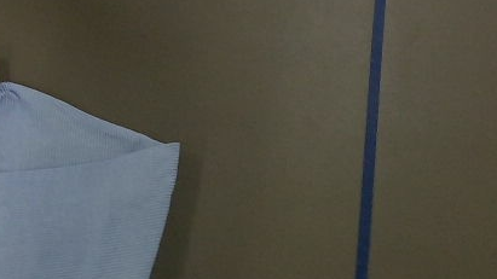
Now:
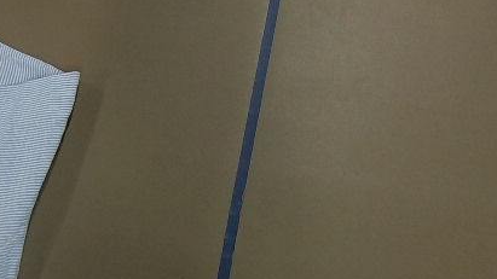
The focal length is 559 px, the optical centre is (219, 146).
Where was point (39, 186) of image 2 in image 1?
[148, 273]
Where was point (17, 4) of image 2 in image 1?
[99, 70]
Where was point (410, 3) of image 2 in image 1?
out of view
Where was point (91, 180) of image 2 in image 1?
[200, 261]
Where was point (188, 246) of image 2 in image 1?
out of view
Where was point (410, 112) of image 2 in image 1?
out of view
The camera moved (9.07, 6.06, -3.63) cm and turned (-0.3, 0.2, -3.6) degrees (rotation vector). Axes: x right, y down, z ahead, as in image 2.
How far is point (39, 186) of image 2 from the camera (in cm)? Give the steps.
In image 1: (148, 273)
Lens distortion: small
Corrected for the turn = (148, 273) rotated by (0.3, -0.2, 3.6) degrees = (138, 265)
Disparity in x = 138 − 39 = 99 px
Pixels from centre = 138 − 219 = -81 px
Depth = (focal length × move right − pixels from centre × move ahead) ÷ disparity = (559 × 9.07 − (-81) × (-3.63)) ÷ 99 = (5070.13 − 294.03) ÷ 99 = 4776.1 ÷ 99 = 48.2 cm
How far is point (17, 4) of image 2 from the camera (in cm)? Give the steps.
In image 1: (99, 70)
Lens distortion: small
Corrected for the turn = (99, 70) rotated by (0.3, -0.2, 3.6) degrees = (102, 60)
Disparity in x = 102 − 17 = 85 px
Pixels from centre = 102 − 219 = -117 px
Depth = (focal length × move right − pixels from centre × move ahead) ÷ disparity = (559 × 9.07 − (-117) × (-3.63)) ÷ 85 = (5070.13 − 424.71) ÷ 85 = 4645.42 ÷ 85 = 54.7 cm
